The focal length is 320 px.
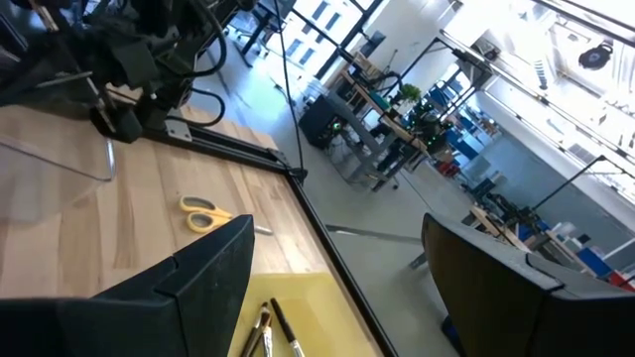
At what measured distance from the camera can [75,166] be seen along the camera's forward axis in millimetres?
456

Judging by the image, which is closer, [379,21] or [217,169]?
[217,169]

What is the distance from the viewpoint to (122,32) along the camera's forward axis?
0.34m

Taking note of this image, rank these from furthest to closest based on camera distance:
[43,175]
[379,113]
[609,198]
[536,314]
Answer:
1. [609,198]
2. [379,113]
3. [43,175]
4. [536,314]

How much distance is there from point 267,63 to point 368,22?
5.274 ft

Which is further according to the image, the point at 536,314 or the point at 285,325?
the point at 285,325

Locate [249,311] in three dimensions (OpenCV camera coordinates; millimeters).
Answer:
(-97, 198, 471)

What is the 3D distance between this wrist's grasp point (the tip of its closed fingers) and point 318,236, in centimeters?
65.8

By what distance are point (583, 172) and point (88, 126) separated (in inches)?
226.36

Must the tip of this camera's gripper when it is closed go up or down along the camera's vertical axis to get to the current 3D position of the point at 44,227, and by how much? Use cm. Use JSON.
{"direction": "down", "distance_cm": 4.0}

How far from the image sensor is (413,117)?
3.73m

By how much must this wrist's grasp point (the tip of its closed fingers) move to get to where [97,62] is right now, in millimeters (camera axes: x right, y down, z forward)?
(-238, -137, 224)

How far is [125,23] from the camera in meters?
0.35

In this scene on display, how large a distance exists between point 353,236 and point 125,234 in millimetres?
2514

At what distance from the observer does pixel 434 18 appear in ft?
15.26

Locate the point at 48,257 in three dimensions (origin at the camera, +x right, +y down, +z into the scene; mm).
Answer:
(-293, 88, 350)

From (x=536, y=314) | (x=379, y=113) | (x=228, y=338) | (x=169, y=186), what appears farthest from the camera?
(x=379, y=113)

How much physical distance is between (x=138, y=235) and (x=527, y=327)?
47.8cm

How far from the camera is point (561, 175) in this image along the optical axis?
4.53 metres

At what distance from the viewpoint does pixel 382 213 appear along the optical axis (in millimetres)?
3665

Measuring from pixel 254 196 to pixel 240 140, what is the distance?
17.8cm

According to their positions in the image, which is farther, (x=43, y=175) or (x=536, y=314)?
(x=43, y=175)

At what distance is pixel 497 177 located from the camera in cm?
484.9

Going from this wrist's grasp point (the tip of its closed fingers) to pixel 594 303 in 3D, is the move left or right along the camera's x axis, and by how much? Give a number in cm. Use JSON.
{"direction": "right", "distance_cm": 3.4}

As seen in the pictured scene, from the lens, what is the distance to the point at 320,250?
2.370 ft

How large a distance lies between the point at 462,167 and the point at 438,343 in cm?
326.8

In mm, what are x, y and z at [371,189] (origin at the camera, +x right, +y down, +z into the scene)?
(687, 164, 4026)
